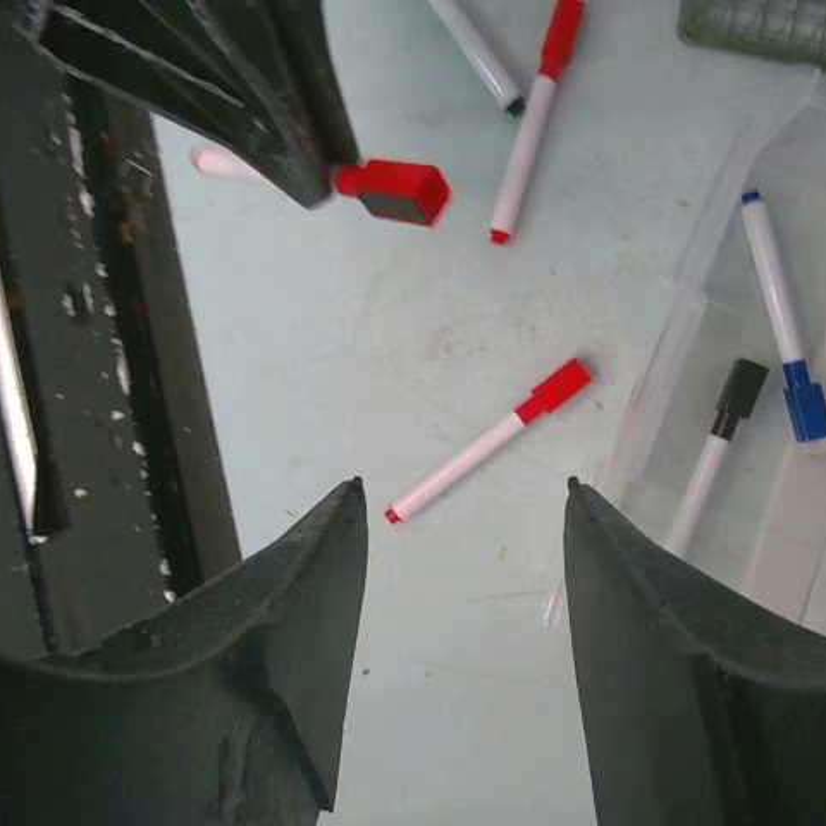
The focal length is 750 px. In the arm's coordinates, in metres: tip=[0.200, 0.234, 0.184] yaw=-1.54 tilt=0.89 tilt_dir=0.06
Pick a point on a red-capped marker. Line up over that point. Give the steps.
Red-capped marker: pixel (570, 379)
Spot straight below the gripper: (483, 452)
Gap right in the picture ≈ 0.037 m
Gap up in the picture ≈ 0.031 m
Picture right, in the arm's axes = (cos(yaw), sin(yaw)) = (cos(-1.54), sin(-1.54)) = (0.031, -1.000)
Picture up, in the arm's axes = (-sin(yaw), cos(yaw)) = (1.000, 0.031)
Move = gap right × picture right + gap up × picture up = 0.037 × (0.031, -1.000) + 0.031 × (1.000, 0.031) = (0.032, -0.036) m
Target = tip + move = (0.200, 0.234) + (0.032, -0.036) = (0.232, 0.198) m
Length of the move = √(0.032² + (-0.036)²) = 0.048 m
Already lined up (within 0.02 m)? 0.048 ≥ 0.02, so no
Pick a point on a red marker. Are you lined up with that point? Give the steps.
Red marker: pixel (403, 190)
Spot straight below the gripper: (483, 452)
Gap right in the picture ≈ -0.018 m
Gap up in the picture ≈ 0.075 m
Picture right, in the arm's axes = (cos(yaw), sin(yaw)) = (cos(-1.54), sin(-1.54)) = (0.031, -1.000)
Picture up, in the arm's axes = (-sin(yaw), cos(yaw)) = (1.000, 0.031)
Move = gap right × picture right + gap up × picture up = -0.018 × (0.031, -1.000) + 0.075 × (1.000, 0.031) = (0.074, 0.020) m
Target = tip + move = (0.200, 0.234) + (0.074, 0.020) = (0.274, 0.254) m
Length of the move = √(0.074² + 0.020²) = 0.077 m
Lined up (within 0.02 m)? 0.077 ≥ 0.02, so no
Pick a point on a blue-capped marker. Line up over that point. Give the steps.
Blue-capped marker: pixel (802, 391)
Spot straight below the gripper: (483, 452)
Gap right in the picture ≈ 0.129 m
Gap up in the picture ≈ 0.025 m
Picture right, in the arm's axes = (cos(yaw), sin(yaw)) = (cos(-1.54), sin(-1.54)) = (0.031, -1.000)
Picture up, in the arm's axes = (-sin(yaw), cos(yaw)) = (1.000, 0.031)
Move = gap right × picture right + gap up × picture up = 0.129 × (0.031, -1.000) + 0.025 × (1.000, 0.031) = (0.029, -0.128) m
Target = tip + move = (0.200, 0.234) + (0.029, -0.128) = (0.229, 0.106) m
Length of the move = √(0.029² + (-0.128)²) = 0.131 m
Already lined up (within 0.02 m)? 0.131 ≥ 0.02, so no
